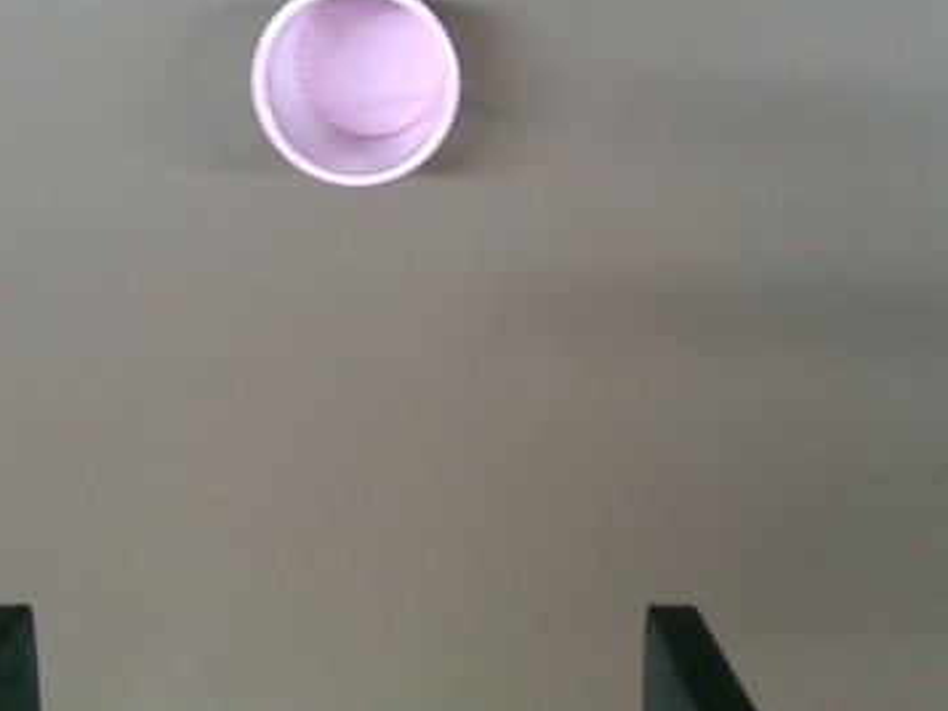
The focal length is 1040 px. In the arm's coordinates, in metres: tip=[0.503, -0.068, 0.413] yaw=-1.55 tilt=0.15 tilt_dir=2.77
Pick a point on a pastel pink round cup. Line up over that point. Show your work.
Pastel pink round cup: at (355, 65)
Going straight down, the gripper lands at: (430, 226)
Error right in the picture: about -0.038 m
Error up in the picture: about 0.088 m
Picture right, in the arm's axes = (cos(yaw), sin(yaw)) = (cos(-1.55), sin(-1.55)) = (0.021, -1.000)
Picture up, in the arm's axes = (-sin(yaw), cos(yaw)) = (1.000, 0.021)
Move = error right * picture right + error up * picture up = -0.038 * (0.021, -1.000) + 0.088 * (1.000, 0.021) = (0.087, 0.040) m
New position = tip + move = (0.503, -0.068) + (0.087, 0.040) = (0.590, -0.028) m
Length of the move = sqrt(0.087^2 + 0.040^2) = 0.096 m
Lined up before the move (within 0.02 m)? 0.096 >= 0.02, so no
